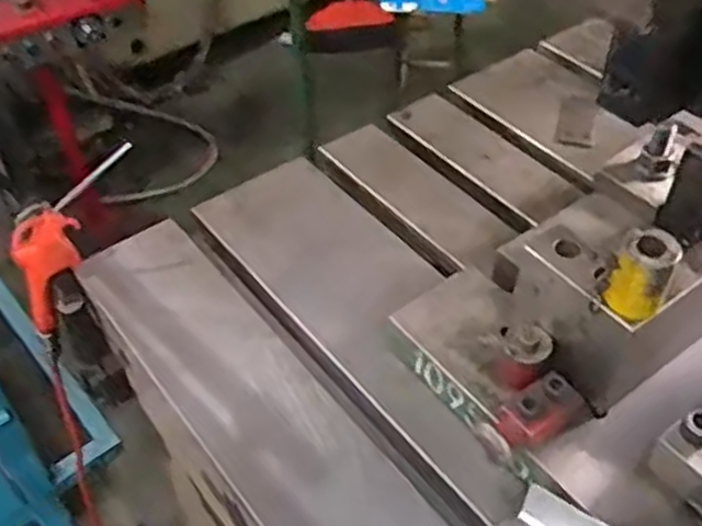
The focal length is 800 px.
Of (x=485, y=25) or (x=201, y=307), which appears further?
(x=485, y=25)

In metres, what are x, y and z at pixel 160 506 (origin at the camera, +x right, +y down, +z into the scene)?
(-0.380, 0.487, 1.598)

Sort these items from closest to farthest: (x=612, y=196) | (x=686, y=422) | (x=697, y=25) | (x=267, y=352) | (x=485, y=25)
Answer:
(x=697, y=25), (x=686, y=422), (x=267, y=352), (x=612, y=196), (x=485, y=25)

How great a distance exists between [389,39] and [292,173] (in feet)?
4.995

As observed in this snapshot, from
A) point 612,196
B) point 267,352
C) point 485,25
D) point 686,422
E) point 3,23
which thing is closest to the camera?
point 686,422

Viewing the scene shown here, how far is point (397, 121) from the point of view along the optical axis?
35.93 inches

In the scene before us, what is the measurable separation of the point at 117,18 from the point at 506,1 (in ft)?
3.646

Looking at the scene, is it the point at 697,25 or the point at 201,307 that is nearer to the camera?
the point at 697,25

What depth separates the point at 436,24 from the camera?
2227mm

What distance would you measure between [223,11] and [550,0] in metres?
0.899

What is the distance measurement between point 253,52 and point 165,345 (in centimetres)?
160.5

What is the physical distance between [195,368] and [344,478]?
0.525 feet

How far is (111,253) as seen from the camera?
775 millimetres

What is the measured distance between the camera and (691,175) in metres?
0.697

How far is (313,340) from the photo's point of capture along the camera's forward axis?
0.756 meters

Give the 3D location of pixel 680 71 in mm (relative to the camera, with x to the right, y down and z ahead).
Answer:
(213, -124, 509)

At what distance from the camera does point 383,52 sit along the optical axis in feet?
7.408

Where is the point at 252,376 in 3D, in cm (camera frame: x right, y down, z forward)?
(-8.4, 9.7, 68.3)

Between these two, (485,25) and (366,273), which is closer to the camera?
(366,273)

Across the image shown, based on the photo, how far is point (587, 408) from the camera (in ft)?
2.030

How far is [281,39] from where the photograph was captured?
2.144 metres

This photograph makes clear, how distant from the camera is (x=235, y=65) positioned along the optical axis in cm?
217.2

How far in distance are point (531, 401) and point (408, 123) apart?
0.422 metres
